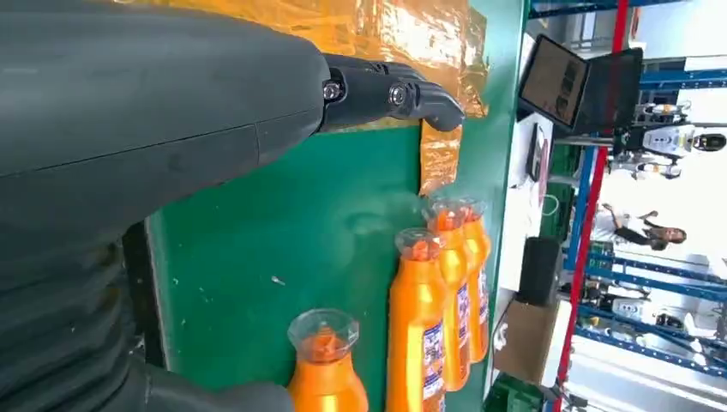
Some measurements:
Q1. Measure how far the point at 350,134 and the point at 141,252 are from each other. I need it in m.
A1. Roughly 0.215 m.

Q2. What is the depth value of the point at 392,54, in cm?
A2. Roughly 39.6 cm.

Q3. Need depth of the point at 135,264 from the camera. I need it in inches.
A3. Roughly 9.0 in.

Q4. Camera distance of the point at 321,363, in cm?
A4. Roughly 31.0 cm.

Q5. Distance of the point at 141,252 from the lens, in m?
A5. Roughly 0.226 m.

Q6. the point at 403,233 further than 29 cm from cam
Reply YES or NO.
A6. YES.

